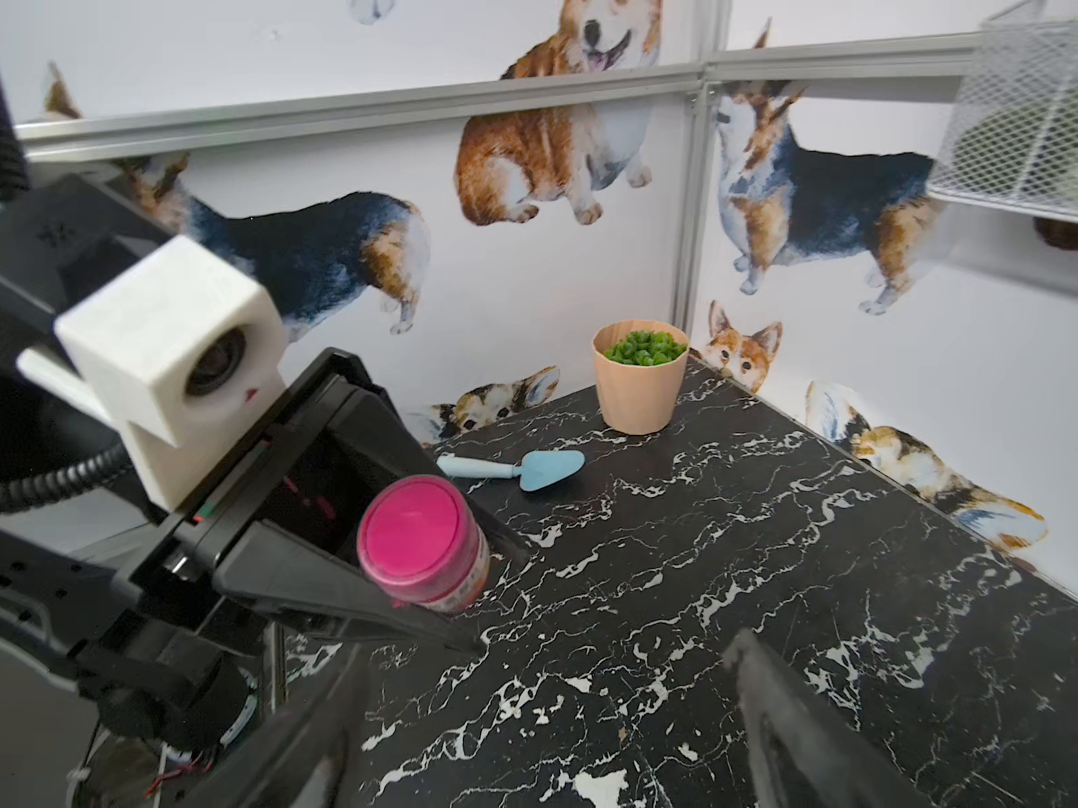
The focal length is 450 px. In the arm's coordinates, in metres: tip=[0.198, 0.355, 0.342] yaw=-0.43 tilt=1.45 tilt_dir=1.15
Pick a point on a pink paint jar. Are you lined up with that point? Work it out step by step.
Pink paint jar: at (423, 543)
Where the gripper would land if lowered straight down: below the picture
Gap right in the picture: about -0.035 m
Gap up in the picture: about 0.031 m
Picture right, in the arm's axes = (cos(yaw), sin(yaw)) = (cos(-0.43), sin(-0.43)) = (0.909, -0.417)
Picture up, in the arm's axes = (-sin(yaw), cos(yaw)) = (0.417, 0.909)
Move = gap right * picture right + gap up * picture up = -0.035 * (0.909, -0.417) + 0.031 * (0.417, 0.909) = (-0.019, 0.043) m
Target = tip + move = (0.198, 0.355) + (-0.019, 0.043) = (0.179, 0.398) m
Length of the move = sqrt((-0.019)^2 + 0.043^2) = 0.047 m
Lined up (within 0.02 m)? 0.047 >= 0.02, so no
